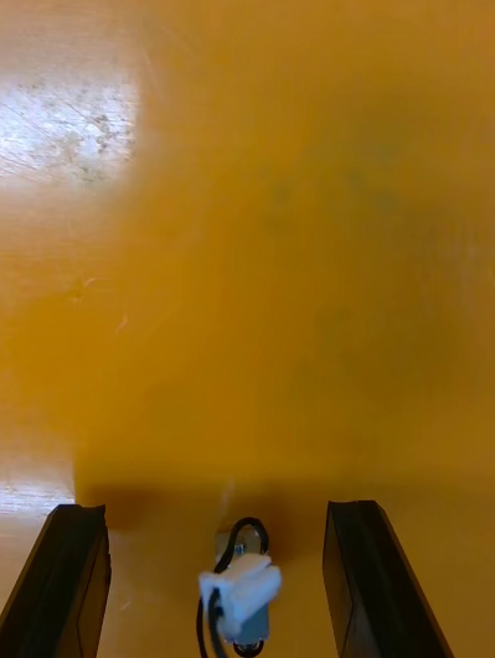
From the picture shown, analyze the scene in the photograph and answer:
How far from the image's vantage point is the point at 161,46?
0.083 metres

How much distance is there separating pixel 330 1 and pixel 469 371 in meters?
0.077

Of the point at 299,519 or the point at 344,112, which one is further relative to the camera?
the point at 299,519

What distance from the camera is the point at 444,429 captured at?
0.109 meters

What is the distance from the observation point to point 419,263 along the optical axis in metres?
0.098

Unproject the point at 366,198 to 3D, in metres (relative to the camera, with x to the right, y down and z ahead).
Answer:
(0.023, -0.025, 0.093)

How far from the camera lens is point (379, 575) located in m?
0.084

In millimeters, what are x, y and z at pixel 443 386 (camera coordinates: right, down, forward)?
(41, 12, 106)

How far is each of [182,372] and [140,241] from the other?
28 mm

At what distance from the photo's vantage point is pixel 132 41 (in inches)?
3.23

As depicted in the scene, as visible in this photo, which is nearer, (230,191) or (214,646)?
(230,191)

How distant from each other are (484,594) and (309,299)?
8.5 centimetres

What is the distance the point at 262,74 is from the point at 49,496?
0.320ft

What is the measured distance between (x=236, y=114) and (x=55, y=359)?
6.0 cm

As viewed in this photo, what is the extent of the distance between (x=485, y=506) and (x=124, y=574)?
0.084 meters

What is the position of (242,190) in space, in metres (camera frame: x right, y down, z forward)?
(-0.001, -0.026, 0.091)

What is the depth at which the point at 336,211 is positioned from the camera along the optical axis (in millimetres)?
94

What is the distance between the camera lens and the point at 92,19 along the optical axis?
3.17 inches

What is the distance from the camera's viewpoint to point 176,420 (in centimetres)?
10.4

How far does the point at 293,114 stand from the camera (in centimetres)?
8.8

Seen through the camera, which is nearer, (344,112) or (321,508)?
(344,112)
